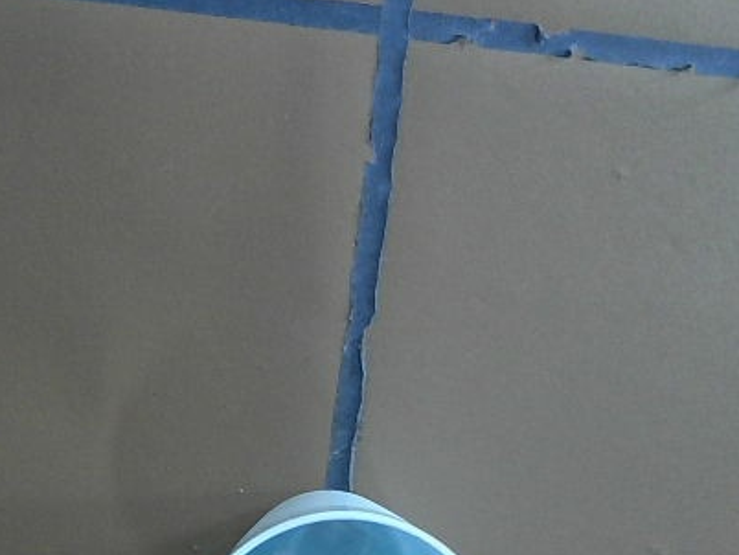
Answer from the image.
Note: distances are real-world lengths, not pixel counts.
line length the spot at pixel (708, 302) to the spot at pixel (361, 221): 11.8 cm
Euclidean distance the spot at pixel (414, 256) to the spot at pixel (28, 256): 12.6 cm
the spot at pixel (414, 256) depth value: 28.3 cm
the spot at pixel (670, 118) distance to camera: 29.3 cm
the spot at pixel (361, 221) camera range: 28.3 cm
